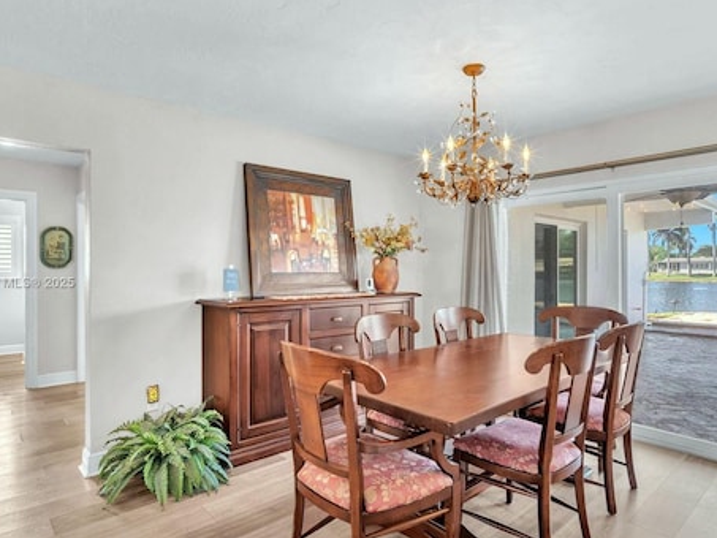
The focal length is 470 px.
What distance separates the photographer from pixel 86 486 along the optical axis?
2.72m

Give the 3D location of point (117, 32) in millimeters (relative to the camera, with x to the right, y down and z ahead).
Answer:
(-1113, -1098, 2267)

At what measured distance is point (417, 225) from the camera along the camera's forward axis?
4655 mm

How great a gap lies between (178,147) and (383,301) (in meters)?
1.86

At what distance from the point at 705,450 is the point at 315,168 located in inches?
135

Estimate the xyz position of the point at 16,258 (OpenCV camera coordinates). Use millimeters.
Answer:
(-5024, -142, 7142)

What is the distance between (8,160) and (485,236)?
483 centimetres

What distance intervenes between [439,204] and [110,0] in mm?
3133

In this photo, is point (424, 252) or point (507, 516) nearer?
point (507, 516)

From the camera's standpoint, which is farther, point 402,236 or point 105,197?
point 402,236

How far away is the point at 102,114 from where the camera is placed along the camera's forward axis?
9.61 feet

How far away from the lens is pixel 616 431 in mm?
2313

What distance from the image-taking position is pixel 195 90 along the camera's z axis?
2.96 m

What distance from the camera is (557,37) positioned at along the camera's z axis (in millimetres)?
2196

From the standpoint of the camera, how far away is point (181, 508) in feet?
8.04

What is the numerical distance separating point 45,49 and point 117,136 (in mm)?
614

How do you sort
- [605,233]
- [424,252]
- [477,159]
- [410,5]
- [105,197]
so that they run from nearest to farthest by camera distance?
[410,5], [477,159], [105,197], [605,233], [424,252]

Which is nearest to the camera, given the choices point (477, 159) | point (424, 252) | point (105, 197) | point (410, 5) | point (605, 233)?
point (410, 5)

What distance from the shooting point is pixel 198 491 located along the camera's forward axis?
2631 millimetres

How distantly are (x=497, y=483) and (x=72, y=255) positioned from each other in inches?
204

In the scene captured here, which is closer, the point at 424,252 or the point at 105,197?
the point at 105,197

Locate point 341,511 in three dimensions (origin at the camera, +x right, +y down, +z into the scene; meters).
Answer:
(-0.06, 0.86, 1.64)

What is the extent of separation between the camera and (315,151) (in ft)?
12.8
